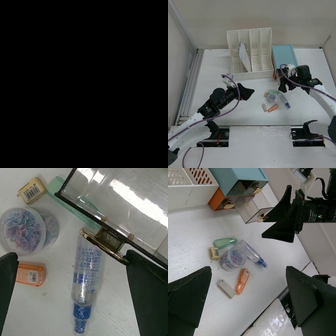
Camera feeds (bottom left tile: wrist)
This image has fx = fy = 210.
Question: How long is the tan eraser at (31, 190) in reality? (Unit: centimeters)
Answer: Along its longest axis, the tan eraser at (31, 190) measures 3.5 cm.

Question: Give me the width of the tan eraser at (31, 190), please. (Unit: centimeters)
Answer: The width of the tan eraser at (31, 190) is 2.4 cm.

